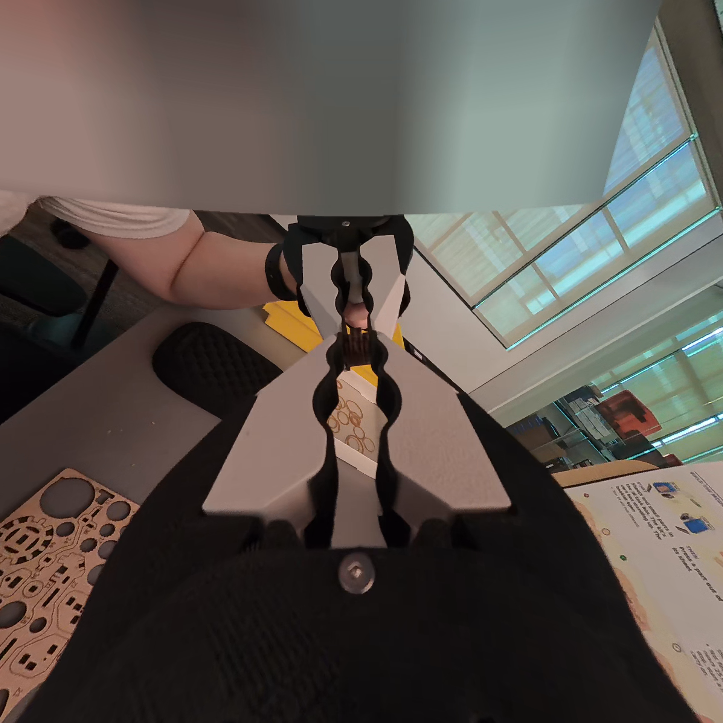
Measure the point at (53, 550) to the point at (20, 235), straight line.
A: 142.5 centimeters B: 595.0 centimeters C: 291.2 centimeters

A

how far away is the point at (650, 431) from the camera in this shot
A: 334.9 centimeters B: 116.5 centimeters C: 235.6 centimeters D: 165.7 centimeters

A

Which is closer to where the photo was taken from, the point at (53, 550) or the point at (555, 695)?
A: the point at (555, 695) B: the point at (53, 550)

A

Less than 55 centimeters between the lens and the point at (127, 454)?
A: No B: Yes

B

Could you estimate how far the point at (395, 361) is from the camera?
A: 48.8 centimeters B: 5.3 centimeters C: 11.2 centimeters D: 23.4 centimeters

C

The point at (241, 343) and the point at (20, 235): how much farther off is the second one?
A: 39.1 centimeters B: 62.0 centimeters

B

